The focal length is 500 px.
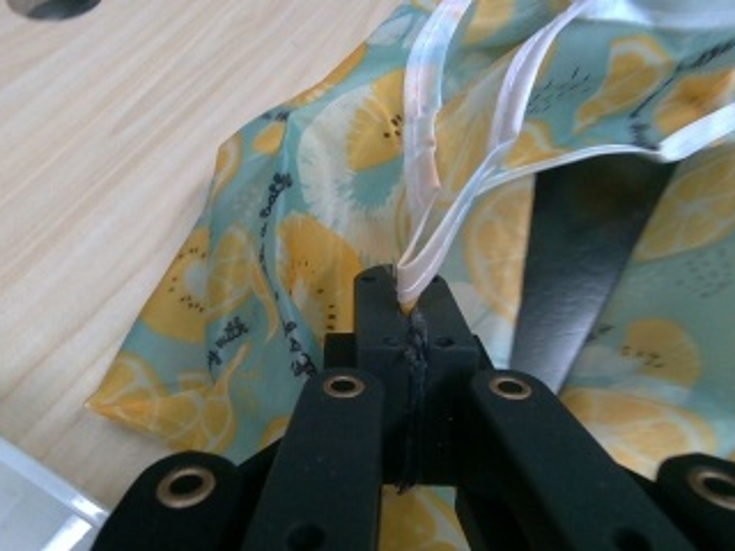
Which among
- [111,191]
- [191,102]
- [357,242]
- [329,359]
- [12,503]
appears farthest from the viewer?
[191,102]

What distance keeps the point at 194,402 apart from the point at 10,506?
0.063 m

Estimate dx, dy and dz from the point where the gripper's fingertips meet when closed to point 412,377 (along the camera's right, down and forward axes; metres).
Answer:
(0.001, 0.009, -0.032)

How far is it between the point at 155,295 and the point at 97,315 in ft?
0.091

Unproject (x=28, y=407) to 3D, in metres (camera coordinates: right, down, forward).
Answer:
(-0.116, 0.045, 0.165)

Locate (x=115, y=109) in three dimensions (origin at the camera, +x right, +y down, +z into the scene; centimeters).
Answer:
(-11.9, -7.9, 23.0)

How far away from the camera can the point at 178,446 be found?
151mm

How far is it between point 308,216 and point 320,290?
0.77 inches

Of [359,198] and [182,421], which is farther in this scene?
[182,421]

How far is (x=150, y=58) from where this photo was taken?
0.814 feet

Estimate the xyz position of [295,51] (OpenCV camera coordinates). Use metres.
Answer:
(-0.038, -0.118, 0.262)

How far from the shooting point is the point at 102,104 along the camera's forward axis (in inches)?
9.06

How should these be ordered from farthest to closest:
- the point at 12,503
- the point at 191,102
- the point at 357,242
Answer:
the point at 191,102
the point at 12,503
the point at 357,242

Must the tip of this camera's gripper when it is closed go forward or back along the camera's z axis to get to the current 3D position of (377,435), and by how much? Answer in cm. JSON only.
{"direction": "back", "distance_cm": 5.2}

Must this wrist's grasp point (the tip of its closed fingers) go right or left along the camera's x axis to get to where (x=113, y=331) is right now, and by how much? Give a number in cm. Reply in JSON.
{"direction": "left", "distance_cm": 10.0}

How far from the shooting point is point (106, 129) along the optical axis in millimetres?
224

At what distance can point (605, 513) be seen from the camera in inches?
1.96

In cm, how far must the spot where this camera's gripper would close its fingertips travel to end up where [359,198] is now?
3.1

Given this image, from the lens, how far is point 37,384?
169 mm

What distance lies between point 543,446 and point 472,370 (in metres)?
0.022

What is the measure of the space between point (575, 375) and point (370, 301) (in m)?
0.095

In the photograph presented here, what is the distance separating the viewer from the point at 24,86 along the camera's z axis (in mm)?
230

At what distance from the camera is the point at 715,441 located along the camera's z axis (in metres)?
0.141

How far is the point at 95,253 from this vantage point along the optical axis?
194 millimetres

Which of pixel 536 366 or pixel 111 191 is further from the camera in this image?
pixel 111 191

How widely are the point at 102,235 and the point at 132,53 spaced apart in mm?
109
